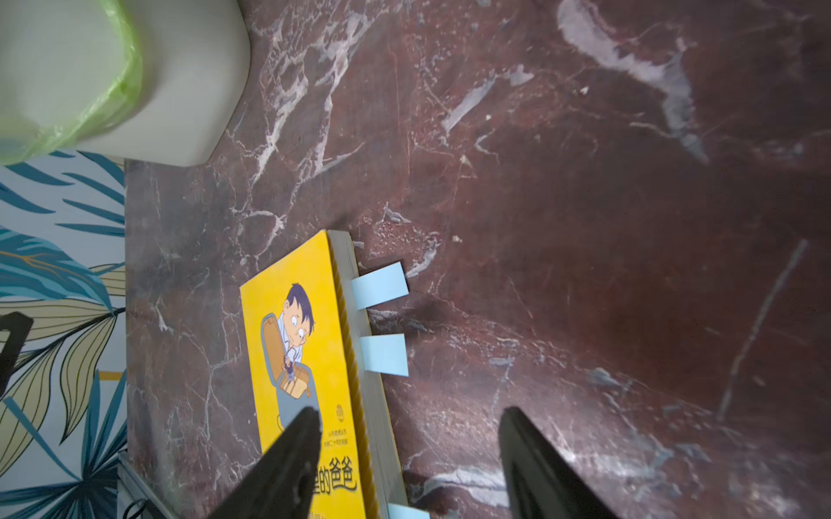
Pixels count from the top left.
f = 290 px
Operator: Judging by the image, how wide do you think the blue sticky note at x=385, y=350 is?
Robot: 0.8 inches
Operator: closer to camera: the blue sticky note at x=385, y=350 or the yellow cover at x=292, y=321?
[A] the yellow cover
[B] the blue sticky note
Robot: B
